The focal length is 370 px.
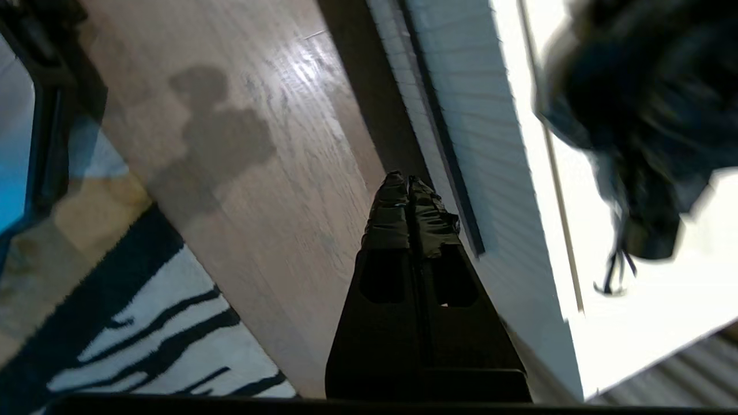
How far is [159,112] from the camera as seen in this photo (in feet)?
1.975

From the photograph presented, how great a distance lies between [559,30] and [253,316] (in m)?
0.705

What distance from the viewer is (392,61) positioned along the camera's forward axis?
0.540 m

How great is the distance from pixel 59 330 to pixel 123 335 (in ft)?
0.331

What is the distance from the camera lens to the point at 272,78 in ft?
2.062

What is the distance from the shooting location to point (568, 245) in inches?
13.64

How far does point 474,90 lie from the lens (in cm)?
33.6

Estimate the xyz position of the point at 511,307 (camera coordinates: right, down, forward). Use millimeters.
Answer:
(198, 138, 519)

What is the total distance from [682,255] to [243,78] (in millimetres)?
652

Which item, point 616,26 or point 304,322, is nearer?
point 616,26

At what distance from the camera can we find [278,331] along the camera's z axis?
77.6 cm

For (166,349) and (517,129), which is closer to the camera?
(517,129)

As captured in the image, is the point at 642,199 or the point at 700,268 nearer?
the point at 642,199

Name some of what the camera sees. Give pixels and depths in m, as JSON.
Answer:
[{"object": "striped rug", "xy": [144, 340], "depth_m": 0.700}, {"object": "handle bar", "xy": [441, 138], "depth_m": 0.443}, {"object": "umbrella", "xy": [635, 104], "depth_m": 0.255}]

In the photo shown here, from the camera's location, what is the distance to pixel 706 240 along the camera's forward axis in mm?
392

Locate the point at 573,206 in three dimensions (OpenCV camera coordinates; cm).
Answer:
(18.3, -0.3, 33.1)

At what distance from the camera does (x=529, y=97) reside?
28.5cm

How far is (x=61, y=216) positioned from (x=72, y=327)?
0.210 meters
